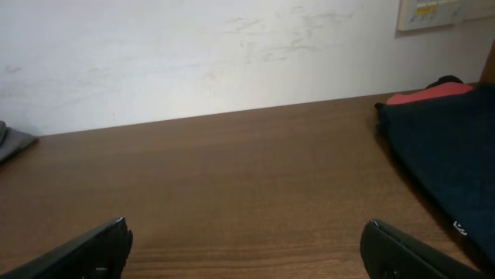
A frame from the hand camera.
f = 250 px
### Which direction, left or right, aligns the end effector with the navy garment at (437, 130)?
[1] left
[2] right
[2]

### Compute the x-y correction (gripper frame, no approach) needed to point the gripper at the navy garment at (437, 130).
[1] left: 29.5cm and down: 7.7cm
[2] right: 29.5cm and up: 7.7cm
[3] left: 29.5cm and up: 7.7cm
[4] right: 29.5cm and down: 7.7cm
[4]

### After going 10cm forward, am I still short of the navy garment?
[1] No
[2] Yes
[2]

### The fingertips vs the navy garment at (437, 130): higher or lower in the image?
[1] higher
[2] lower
[2]

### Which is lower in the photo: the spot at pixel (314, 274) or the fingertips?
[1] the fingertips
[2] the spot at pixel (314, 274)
[2]

